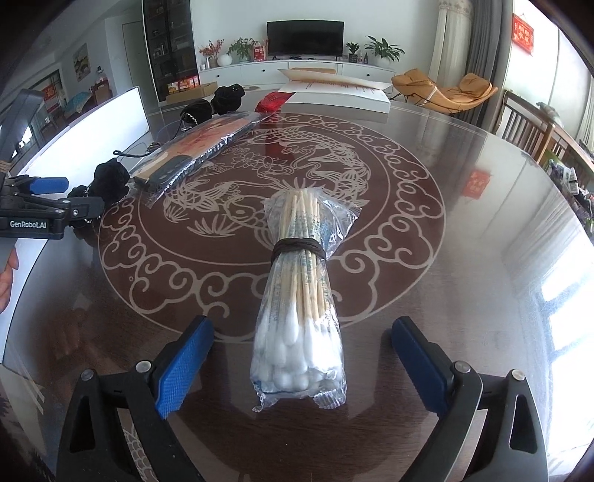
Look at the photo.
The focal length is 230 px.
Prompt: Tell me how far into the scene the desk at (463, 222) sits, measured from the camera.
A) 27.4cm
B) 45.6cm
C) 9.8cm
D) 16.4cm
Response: D

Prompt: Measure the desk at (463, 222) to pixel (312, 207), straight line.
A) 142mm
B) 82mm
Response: A

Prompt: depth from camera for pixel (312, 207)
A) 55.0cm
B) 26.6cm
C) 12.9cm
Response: C

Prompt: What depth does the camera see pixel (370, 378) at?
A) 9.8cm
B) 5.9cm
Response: A

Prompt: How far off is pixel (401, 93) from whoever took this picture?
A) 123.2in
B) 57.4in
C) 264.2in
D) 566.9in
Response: B

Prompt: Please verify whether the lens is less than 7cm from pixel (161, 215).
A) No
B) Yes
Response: A

